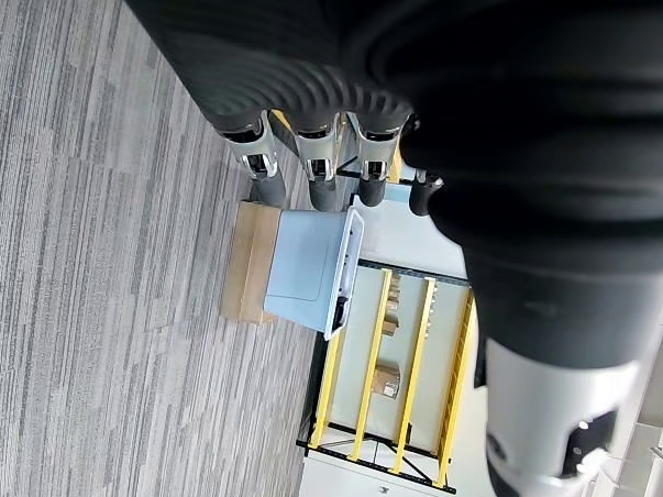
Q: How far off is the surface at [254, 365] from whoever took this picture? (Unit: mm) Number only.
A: 1623
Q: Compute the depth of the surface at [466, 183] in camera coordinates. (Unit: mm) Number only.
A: 59
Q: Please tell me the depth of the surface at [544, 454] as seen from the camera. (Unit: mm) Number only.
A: 63
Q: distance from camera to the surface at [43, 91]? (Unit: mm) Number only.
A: 586
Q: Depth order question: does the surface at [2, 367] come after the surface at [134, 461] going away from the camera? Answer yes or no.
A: No
